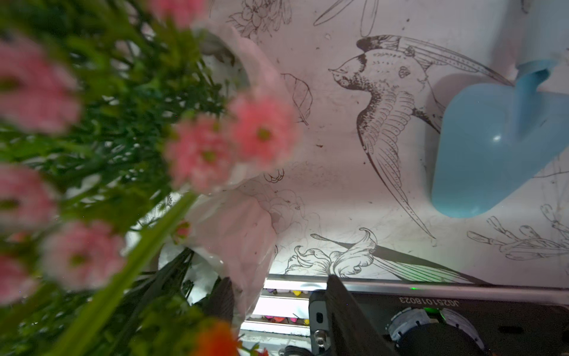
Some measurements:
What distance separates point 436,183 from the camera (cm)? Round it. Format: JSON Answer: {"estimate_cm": 15}
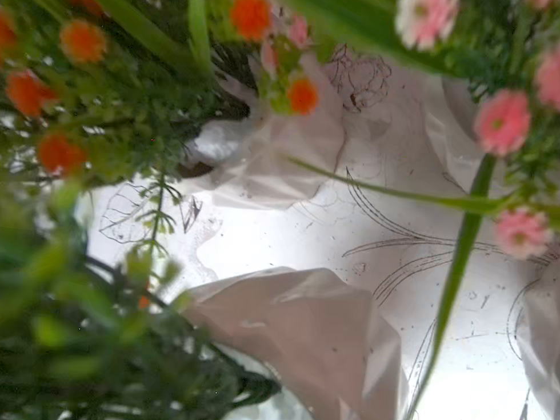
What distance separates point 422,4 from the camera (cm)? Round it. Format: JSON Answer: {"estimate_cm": 7}
